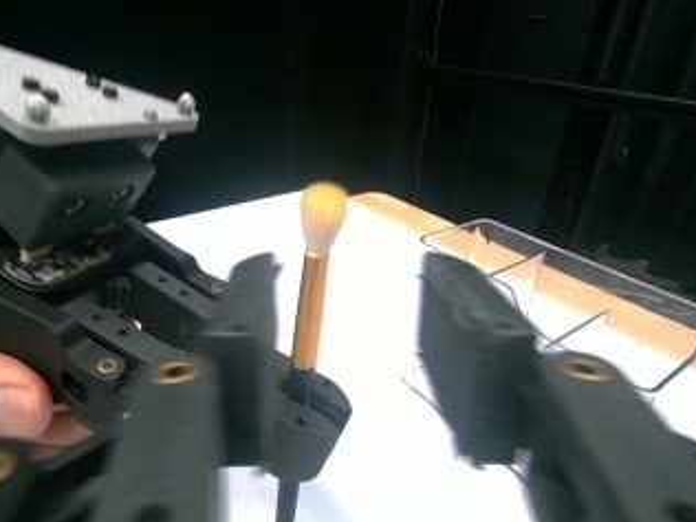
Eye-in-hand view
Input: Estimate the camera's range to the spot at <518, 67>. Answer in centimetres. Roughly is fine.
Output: The spot at <518, 67> sits about 155 cm away.
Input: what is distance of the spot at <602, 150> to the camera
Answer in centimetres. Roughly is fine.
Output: Depth: 135 cm.
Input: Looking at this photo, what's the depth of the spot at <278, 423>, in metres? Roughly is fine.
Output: Approximately 0.13 m.
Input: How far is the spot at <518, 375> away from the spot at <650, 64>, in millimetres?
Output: The distance is about 1947 mm.
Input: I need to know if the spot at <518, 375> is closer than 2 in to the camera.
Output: Nope.
